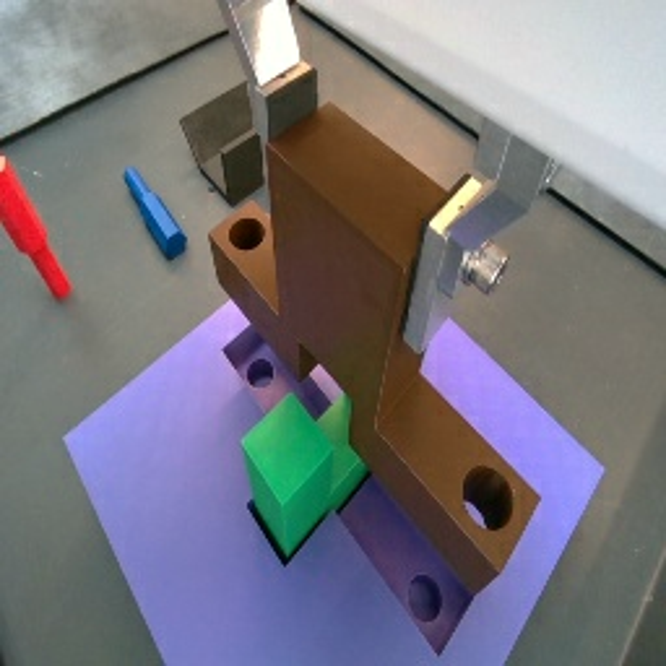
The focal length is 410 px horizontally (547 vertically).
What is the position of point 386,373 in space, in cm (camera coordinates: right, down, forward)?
(2.3, 1.0, 15.2)

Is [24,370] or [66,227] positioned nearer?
[24,370]

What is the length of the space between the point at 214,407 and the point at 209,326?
0.048 meters

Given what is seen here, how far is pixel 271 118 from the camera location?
0.465 feet

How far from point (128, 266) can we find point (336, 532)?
0.275 m

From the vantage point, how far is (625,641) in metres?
0.248

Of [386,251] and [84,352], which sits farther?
[84,352]

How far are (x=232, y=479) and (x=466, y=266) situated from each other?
0.556ft

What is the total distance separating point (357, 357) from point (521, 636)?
0.191 m

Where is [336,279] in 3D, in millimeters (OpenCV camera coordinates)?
(4, -15, 147)

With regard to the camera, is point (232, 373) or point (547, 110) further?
point (232, 373)

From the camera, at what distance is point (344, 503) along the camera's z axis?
0.255 meters

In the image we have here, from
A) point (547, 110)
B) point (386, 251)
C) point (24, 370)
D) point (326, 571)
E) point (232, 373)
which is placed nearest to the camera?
point (547, 110)

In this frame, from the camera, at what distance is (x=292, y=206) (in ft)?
0.488

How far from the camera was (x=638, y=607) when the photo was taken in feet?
0.841

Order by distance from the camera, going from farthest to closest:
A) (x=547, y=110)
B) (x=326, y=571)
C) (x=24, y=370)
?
(x=24, y=370) > (x=326, y=571) > (x=547, y=110)

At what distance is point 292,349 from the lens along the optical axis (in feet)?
0.686

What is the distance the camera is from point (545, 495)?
0.761ft

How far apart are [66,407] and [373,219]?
29.0 cm

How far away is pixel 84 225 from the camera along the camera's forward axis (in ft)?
1.310

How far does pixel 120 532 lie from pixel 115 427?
0.161 ft

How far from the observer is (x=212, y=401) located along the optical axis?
0.833ft

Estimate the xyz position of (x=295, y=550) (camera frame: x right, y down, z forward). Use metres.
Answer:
(-0.016, 0.087, 0.219)
